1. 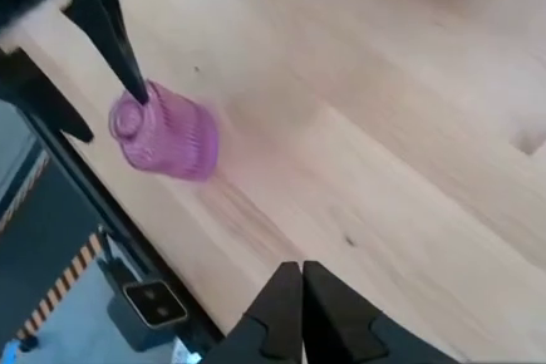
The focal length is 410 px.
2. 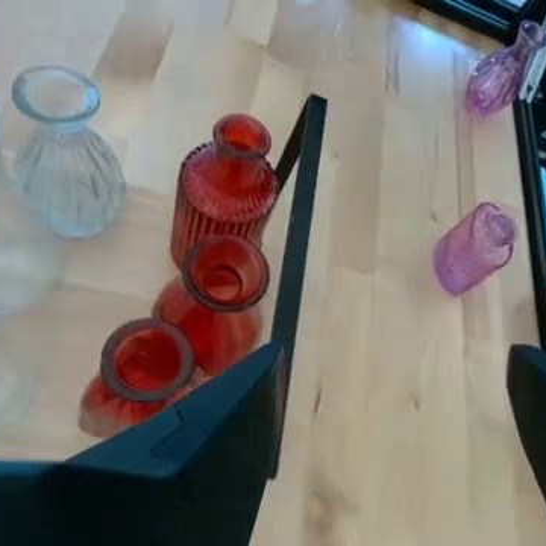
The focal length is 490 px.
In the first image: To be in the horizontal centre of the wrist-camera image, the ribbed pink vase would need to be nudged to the right.
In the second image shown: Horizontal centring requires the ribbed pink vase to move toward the left.
